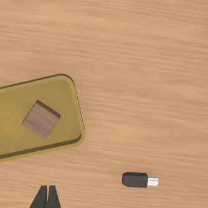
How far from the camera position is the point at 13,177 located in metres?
0.397

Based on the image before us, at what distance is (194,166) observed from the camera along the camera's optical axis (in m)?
0.421

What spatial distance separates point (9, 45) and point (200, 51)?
241 mm

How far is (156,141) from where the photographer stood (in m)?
0.406

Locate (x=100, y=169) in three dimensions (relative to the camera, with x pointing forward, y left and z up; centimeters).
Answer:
(40.8, 0.5, -9.2)

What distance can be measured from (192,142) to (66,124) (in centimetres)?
17.5

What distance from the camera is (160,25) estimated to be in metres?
0.367

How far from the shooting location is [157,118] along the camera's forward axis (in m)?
0.398

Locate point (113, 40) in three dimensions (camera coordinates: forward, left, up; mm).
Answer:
(365, -12, 80)

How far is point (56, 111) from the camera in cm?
37.7

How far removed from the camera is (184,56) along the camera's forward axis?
38.0 cm

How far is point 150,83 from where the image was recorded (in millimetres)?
384

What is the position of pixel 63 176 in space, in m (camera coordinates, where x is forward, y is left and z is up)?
(0.405, 0.058, -0.102)

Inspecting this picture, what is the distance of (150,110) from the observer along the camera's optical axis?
1.292 ft

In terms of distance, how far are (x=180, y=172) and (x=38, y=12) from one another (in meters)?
0.291
